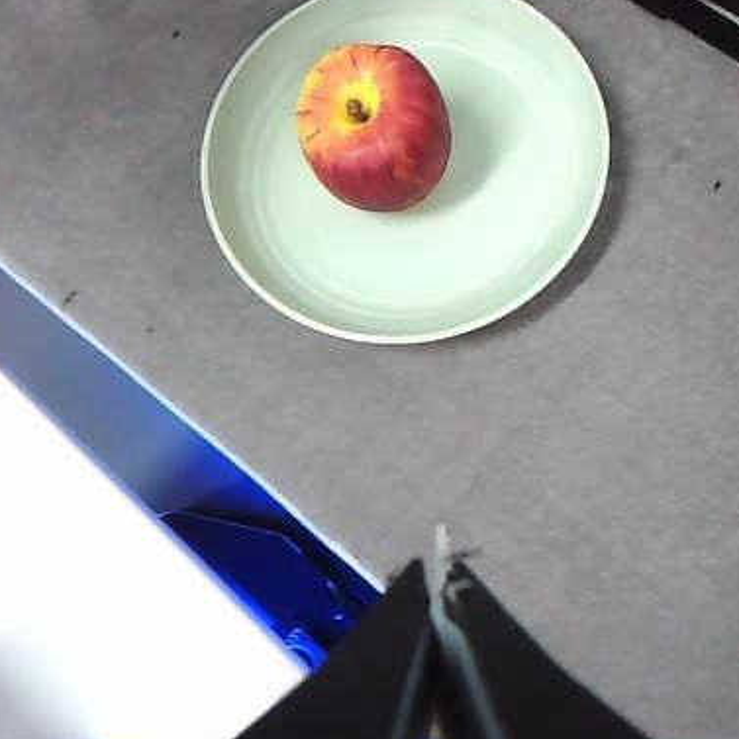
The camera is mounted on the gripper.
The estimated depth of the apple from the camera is 386 mm.
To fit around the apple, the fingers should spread 68 mm.
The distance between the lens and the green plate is 434 mm.
